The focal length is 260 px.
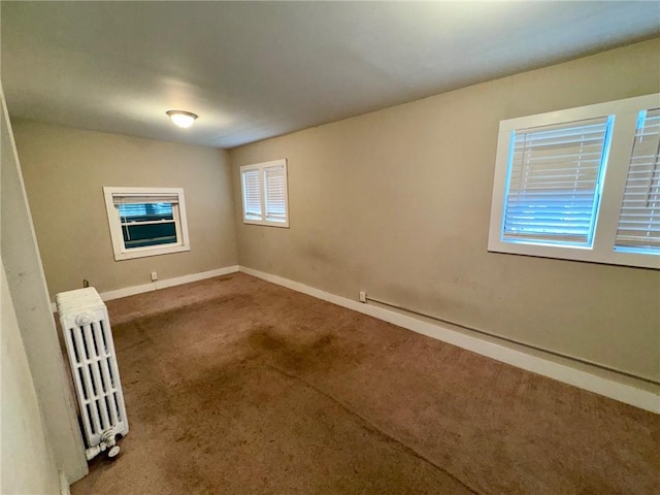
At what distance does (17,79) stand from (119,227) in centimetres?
220

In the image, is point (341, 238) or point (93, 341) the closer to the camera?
point (93, 341)

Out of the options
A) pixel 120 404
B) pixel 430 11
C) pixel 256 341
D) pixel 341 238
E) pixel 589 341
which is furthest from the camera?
pixel 341 238

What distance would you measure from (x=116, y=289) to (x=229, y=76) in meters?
3.65

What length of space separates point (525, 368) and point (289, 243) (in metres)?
3.24

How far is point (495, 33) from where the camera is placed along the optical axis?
1538 millimetres

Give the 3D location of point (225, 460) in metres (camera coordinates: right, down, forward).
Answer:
(-0.59, 1.21, 1.50)

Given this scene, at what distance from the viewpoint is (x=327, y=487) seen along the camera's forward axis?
1.35 metres

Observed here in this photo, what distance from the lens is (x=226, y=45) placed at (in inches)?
63.6

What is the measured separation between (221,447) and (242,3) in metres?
2.40

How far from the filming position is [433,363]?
7.70ft

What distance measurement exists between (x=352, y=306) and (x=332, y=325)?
0.51 metres

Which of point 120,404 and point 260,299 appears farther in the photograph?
point 260,299

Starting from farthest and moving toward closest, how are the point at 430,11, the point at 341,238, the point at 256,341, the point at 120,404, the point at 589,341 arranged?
1. the point at 341,238
2. the point at 256,341
3. the point at 589,341
4. the point at 120,404
5. the point at 430,11

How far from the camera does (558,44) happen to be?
1.65 m

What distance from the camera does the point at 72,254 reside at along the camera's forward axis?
3547 mm

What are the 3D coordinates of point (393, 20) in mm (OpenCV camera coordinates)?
(339, -1216, 1408)

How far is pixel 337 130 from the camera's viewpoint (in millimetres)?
3250

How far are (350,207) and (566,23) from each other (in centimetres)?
224

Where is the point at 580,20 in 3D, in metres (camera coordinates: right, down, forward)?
(1.35, -1.23, 1.42)

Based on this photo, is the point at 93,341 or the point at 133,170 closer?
the point at 93,341

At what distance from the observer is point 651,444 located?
1.56m

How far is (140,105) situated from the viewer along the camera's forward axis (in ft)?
8.57
